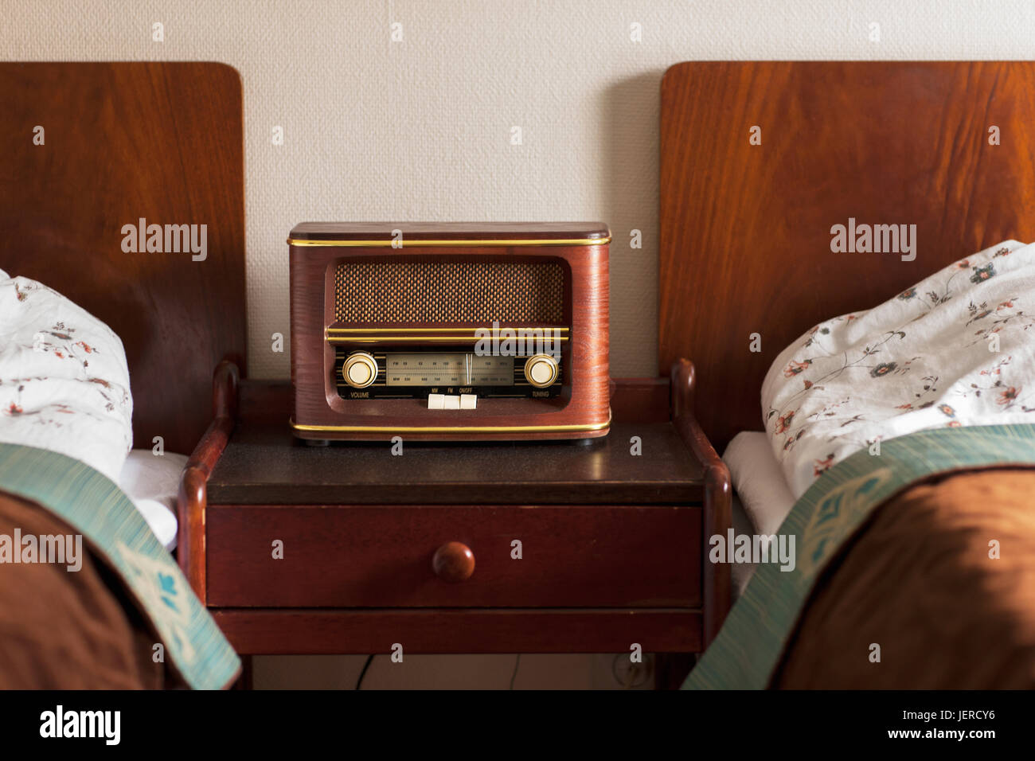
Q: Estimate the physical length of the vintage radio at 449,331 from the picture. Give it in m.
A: roughly 0.31 meters
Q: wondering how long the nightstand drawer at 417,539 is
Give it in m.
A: roughly 0.45 meters
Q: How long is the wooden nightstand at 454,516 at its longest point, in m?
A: roughly 0.51 meters
